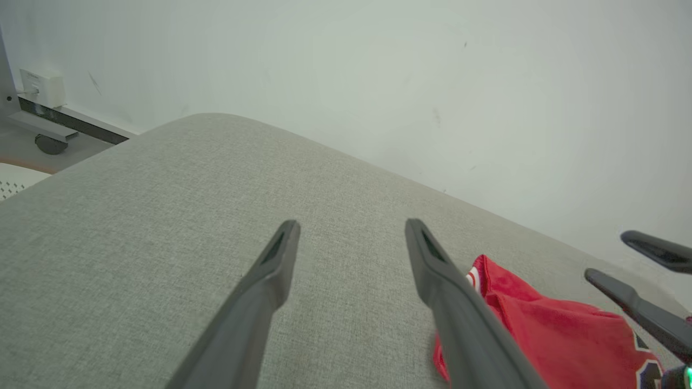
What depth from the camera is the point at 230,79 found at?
0.67 metres

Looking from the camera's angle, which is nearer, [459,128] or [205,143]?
[205,143]

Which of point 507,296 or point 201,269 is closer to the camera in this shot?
point 201,269

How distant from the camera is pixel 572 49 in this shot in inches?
22.54

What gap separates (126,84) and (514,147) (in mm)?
1067

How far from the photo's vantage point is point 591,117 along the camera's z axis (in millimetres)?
636

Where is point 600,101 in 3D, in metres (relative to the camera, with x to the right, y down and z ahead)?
(0.619, -0.258, 0.616)

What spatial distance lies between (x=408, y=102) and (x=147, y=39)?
26.62 inches

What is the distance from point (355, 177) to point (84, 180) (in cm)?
29.2

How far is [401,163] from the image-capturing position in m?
0.73

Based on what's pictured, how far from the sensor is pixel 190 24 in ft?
1.99

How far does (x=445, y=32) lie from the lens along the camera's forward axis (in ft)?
1.89

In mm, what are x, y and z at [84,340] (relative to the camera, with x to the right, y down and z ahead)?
(-143, 72, 133)

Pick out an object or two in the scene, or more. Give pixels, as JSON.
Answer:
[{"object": "garment", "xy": [562, 337]}]

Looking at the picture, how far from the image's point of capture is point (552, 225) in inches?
31.23

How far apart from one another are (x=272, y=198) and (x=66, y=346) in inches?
7.06

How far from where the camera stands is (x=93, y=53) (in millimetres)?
660

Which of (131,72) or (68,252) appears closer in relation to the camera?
(68,252)
